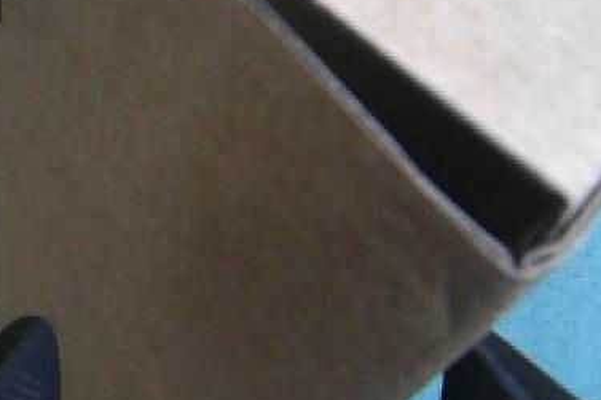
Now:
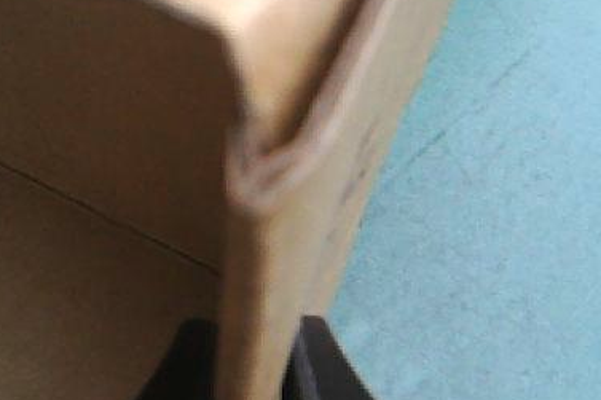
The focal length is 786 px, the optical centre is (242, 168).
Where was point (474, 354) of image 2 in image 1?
[556, 327]
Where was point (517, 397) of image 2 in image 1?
[593, 369]
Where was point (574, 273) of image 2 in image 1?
out of view
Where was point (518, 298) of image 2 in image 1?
out of view
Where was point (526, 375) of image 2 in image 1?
out of view
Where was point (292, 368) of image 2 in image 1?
on the gripper
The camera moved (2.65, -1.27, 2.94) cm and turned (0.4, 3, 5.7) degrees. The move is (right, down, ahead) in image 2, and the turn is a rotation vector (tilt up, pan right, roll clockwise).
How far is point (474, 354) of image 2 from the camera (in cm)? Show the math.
Same point in image 1: (556, 327)
Lens distortion: small
Without the rotation = (556, 327) rotated by (-0.4, -3, -5.7) degrees = (524, 300)
Parallax in y = 300 - 354 = -54 px
Pixels from centre = 300 - 168 = 132 px
Depth = (focal length * move down - pixels from centre * move ahead) / parallax = (786 * (-1.27) - 132 * 2.94) / (-54) = (-998.22 - 388.08) / (-54) = -1386.3 / (-54) = 25.7 cm
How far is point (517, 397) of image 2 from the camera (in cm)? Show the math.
Same point in image 1: (593, 369)
Lens distortion: small
Without the rotation = (593, 369) rotated by (-0.4, -3, -5.7) degrees = (563, 337)
Parallax in y = 337 - 397 = -60 px
Pixels from centre = 337 - 168 = 169 px
Depth = (focal length * move down - pixels from centre * move ahead) / parallax = (786 * (-1.27) - 169 * 2.94) / (-60) = (-998.22 - 496.86) / (-60) = -1495.08 / (-60) = 24.9 cm
